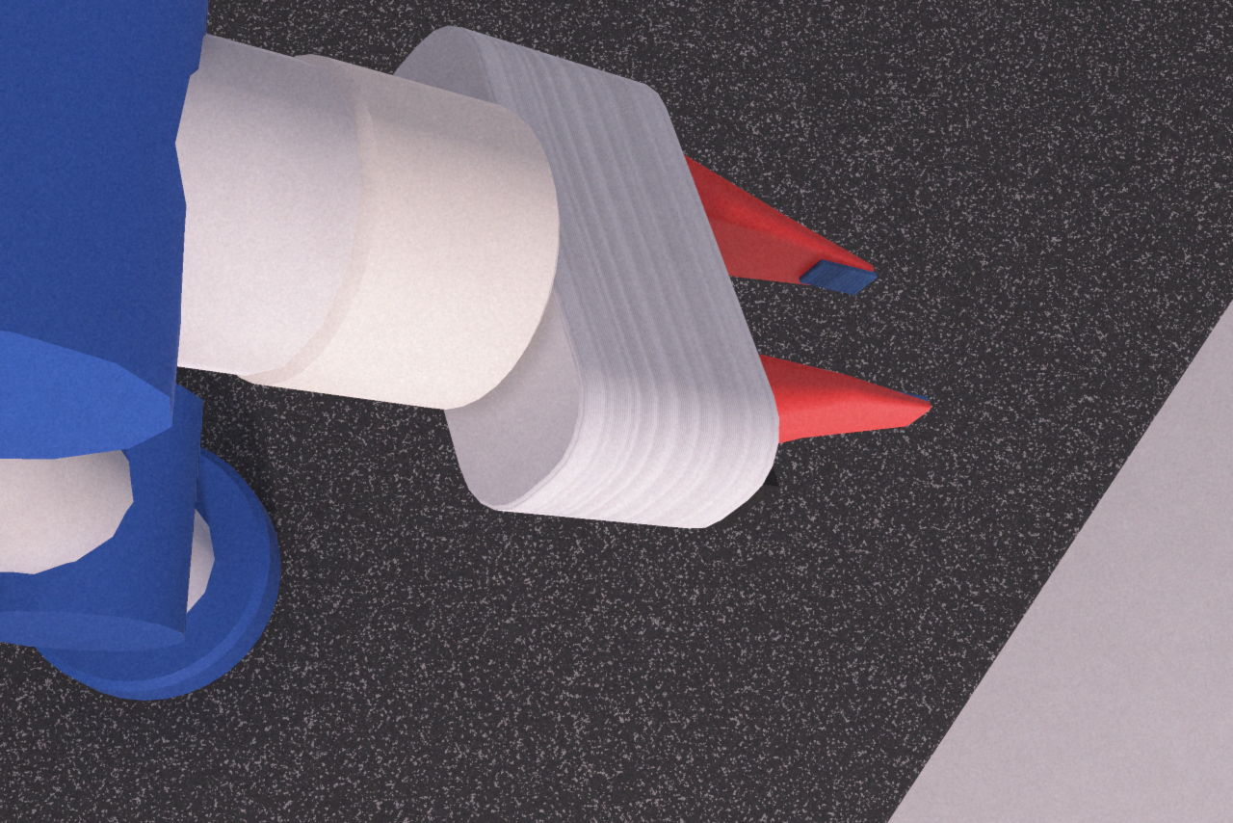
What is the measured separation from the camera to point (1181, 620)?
1.776m

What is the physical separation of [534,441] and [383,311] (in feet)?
0.160

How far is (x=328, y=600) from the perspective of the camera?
87.6 centimetres

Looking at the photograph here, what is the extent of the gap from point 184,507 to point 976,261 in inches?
15.97

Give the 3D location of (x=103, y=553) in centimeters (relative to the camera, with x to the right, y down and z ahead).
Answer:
(-19.7, 5.5, 71.8)

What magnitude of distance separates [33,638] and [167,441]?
0.332 ft

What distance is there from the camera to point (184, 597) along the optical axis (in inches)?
29.53

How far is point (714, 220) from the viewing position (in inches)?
19.78

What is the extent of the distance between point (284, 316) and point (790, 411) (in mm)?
148

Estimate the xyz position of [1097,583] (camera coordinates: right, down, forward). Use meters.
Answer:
(0.460, 0.164, 1.787)

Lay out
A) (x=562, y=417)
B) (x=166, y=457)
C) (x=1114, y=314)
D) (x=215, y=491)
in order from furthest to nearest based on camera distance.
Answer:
(x=1114, y=314)
(x=215, y=491)
(x=166, y=457)
(x=562, y=417)

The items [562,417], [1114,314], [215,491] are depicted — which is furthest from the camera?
[1114,314]

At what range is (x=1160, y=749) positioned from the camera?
1741mm

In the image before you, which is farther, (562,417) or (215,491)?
(215,491)

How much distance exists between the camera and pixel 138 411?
1.160 ft

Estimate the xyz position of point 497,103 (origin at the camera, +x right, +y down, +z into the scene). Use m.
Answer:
(-0.028, -0.073, 0.442)

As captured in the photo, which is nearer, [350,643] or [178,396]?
[178,396]

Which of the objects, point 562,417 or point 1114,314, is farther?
point 1114,314

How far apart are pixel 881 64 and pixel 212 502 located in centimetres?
40.0

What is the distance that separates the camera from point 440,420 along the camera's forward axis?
0.901m

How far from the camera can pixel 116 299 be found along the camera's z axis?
0.328m

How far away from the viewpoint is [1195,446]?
1.825 metres

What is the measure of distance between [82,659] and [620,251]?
0.483m
